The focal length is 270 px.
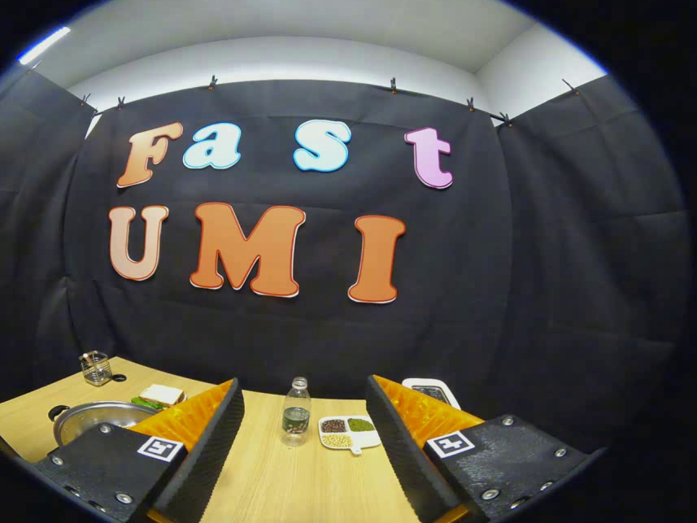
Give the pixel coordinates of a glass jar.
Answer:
[96, 368]

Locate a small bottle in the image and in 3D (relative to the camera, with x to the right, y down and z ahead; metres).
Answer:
(295, 412), at (-0.090, 0.340, 0.429)

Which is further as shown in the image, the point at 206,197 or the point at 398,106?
the point at 398,106

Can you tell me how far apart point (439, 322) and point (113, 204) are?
49.84 inches

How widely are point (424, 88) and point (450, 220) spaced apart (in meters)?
0.86

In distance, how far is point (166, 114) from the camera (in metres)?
0.68

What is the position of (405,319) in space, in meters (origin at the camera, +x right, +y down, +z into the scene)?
(0.190, 0.209, 0.821)

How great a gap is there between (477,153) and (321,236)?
0.79 meters

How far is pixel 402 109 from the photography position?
0.89m

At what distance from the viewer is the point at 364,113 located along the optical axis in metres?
0.86

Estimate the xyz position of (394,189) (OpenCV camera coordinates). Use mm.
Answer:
(163, -274, 844)

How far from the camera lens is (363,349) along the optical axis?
79.6cm

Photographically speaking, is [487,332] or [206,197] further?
[487,332]

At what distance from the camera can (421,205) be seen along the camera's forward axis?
85.5 cm

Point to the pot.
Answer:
(100,418)

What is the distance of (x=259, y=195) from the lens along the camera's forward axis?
0.76 meters

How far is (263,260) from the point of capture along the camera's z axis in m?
0.76

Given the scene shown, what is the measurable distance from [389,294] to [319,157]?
557 millimetres

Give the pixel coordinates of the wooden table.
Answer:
(283, 490)

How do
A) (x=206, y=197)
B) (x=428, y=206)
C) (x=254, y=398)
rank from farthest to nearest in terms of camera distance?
1. (x=428, y=206)
2. (x=206, y=197)
3. (x=254, y=398)

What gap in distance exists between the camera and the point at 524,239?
0.84 meters
